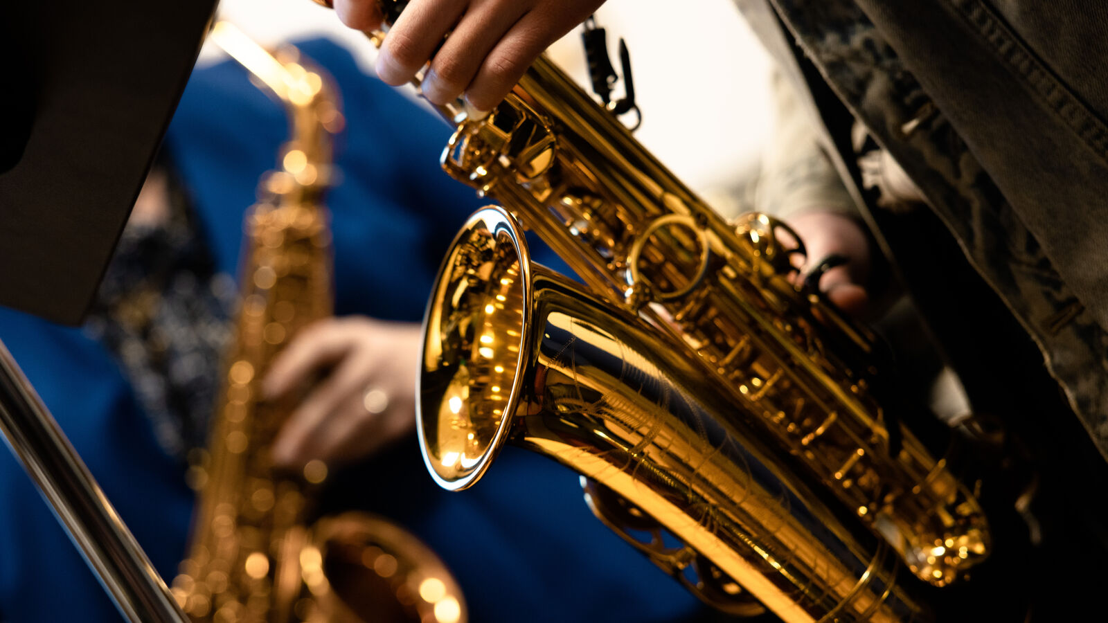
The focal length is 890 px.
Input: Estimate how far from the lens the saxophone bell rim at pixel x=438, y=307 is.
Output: about 36.3 cm
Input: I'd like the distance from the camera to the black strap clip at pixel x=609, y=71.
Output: about 34.8 cm
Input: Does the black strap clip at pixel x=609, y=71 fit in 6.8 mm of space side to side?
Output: no
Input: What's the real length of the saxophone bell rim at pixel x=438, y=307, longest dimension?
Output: about 11.1 cm
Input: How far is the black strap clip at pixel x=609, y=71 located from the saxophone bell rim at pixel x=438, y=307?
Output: about 11.6 cm
